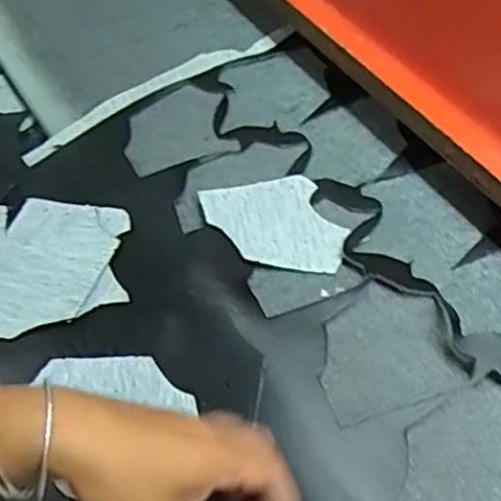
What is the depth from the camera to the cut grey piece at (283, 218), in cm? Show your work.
Edges: (215, 227), (348, 228)
Real size parallel to the image plane ~ 11.4 cm
Size in pixels = sqrt((348 - 215)**2 + (228 - 227)**2) = 133 px
Focal length ~ 650 px
Depth = focal length * real size / size in pixels = 650 * 11.4 / 133 = 55.7 cm
